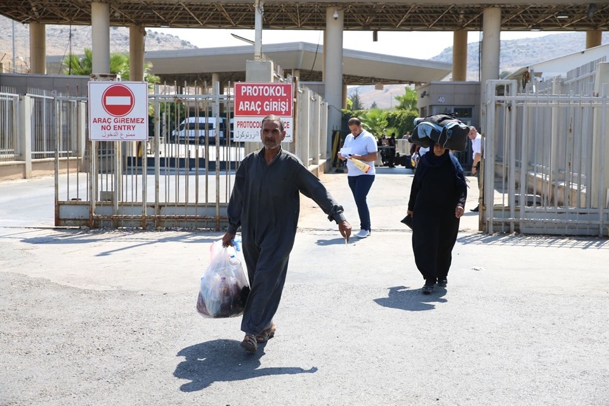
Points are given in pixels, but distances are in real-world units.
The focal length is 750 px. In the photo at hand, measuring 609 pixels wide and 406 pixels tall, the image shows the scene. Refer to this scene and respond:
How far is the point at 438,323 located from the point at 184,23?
117 feet

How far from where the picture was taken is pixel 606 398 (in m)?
4.76

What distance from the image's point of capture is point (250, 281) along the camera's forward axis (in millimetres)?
5922

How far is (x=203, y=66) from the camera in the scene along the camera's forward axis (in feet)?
170

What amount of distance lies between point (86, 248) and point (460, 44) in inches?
1354

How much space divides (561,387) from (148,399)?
8.84ft

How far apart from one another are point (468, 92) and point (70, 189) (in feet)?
69.0

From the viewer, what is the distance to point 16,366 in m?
5.33

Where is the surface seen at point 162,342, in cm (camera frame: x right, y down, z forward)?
(-113, 111, 596)

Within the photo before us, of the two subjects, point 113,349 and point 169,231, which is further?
point 169,231

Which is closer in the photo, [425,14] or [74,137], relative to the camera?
[74,137]

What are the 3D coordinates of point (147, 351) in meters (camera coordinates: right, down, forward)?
(-1.20, 1.13, 5.71)

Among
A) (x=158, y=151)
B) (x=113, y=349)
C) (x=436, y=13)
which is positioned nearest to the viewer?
(x=113, y=349)

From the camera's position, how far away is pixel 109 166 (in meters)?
20.7

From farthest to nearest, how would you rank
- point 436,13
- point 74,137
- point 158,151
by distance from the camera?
point 436,13
point 74,137
point 158,151

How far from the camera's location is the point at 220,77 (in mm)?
57531

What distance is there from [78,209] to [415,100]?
5582cm

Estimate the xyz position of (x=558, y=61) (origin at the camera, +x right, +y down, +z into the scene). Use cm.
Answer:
(765, -427, 2256)

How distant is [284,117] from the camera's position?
1203 centimetres

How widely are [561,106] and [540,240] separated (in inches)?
82.8

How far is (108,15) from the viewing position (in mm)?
34438

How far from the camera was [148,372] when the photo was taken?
5227mm

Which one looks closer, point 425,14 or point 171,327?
point 171,327
